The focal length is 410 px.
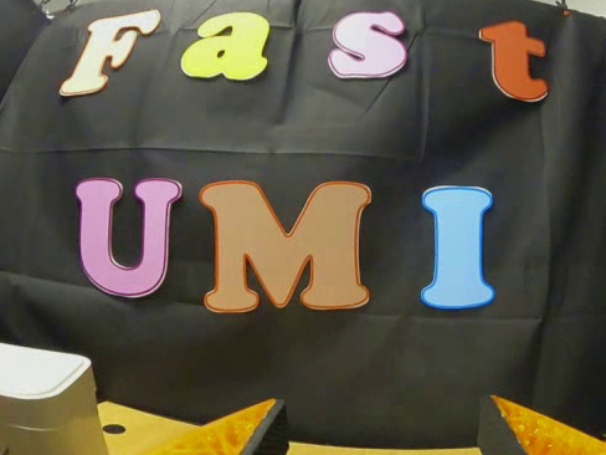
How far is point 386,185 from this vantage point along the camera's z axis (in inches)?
33.10

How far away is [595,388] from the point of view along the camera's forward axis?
0.68 metres

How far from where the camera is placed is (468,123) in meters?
0.83

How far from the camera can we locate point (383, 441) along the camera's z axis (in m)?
0.75

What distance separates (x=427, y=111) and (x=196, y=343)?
772mm

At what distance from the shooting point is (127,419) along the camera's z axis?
804mm

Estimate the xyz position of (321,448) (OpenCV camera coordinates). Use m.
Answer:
(0.021, 0.526, 0.752)

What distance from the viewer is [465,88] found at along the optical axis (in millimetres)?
843

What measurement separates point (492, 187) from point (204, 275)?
655mm

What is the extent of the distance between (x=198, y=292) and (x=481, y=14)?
1058 mm

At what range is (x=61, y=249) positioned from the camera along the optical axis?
887mm

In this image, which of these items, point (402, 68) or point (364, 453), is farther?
point (402, 68)

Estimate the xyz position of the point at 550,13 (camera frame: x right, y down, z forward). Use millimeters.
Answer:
(655, -711, 850)

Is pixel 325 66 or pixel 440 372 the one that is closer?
pixel 440 372

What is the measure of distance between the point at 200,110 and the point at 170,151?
0.13m

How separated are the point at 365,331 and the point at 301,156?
44.1 cm

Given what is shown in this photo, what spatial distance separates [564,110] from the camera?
2.558 feet

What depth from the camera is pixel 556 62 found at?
0.82 metres

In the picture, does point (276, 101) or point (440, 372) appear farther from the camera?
point (276, 101)

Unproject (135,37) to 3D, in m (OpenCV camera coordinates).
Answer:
(-0.492, -0.604, 0.975)

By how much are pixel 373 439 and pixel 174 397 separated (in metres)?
0.47
